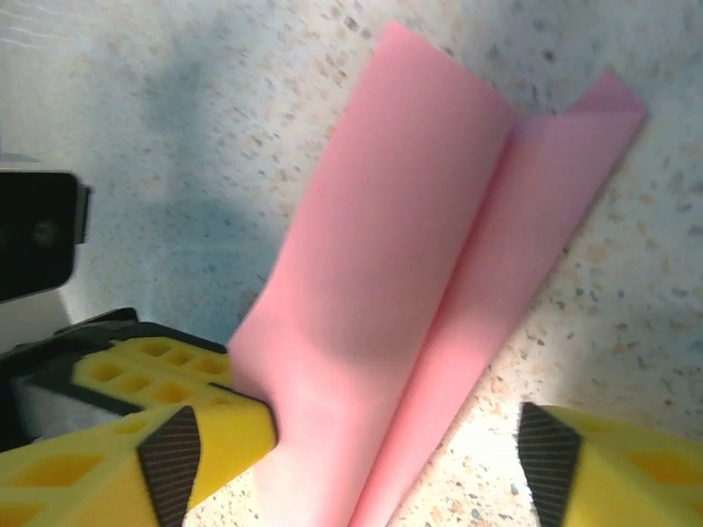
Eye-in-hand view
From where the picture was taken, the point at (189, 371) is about 0.139 meters away.
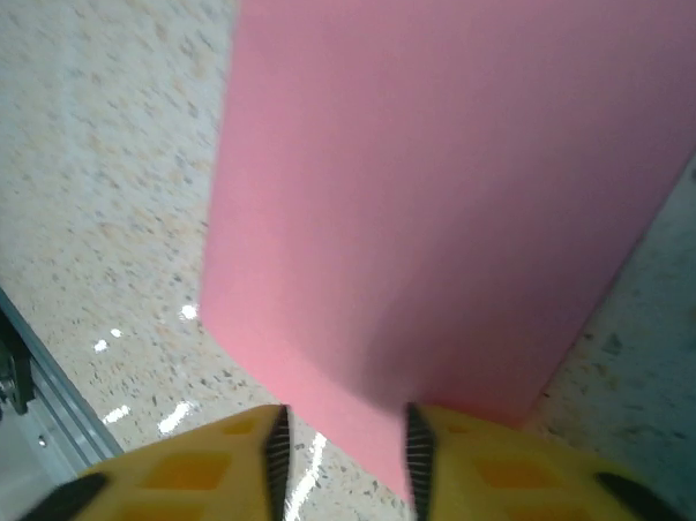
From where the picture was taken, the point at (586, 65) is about 0.067 meters away.
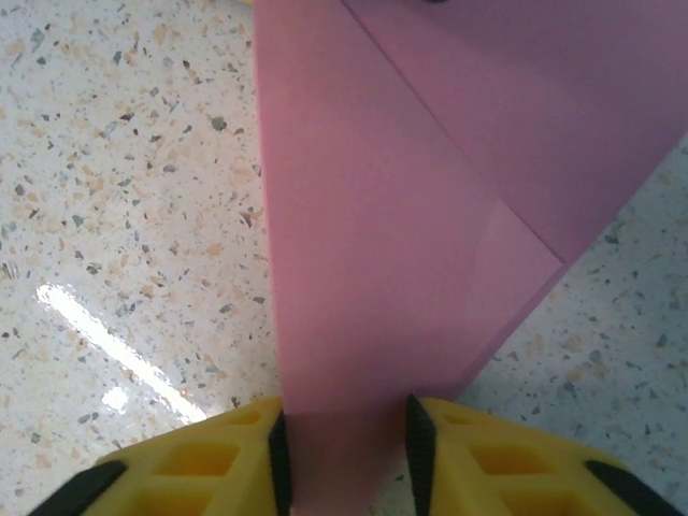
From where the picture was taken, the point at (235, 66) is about 0.103 meters away.
